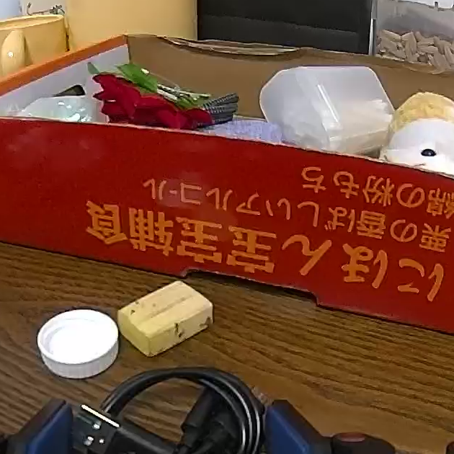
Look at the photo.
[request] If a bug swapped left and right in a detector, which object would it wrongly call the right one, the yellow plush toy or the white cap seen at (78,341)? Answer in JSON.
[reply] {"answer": "the white cap"}
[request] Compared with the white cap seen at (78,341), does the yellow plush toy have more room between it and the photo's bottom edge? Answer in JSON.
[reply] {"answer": "yes"}
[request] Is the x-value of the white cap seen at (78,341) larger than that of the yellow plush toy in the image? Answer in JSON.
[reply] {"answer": "no"}
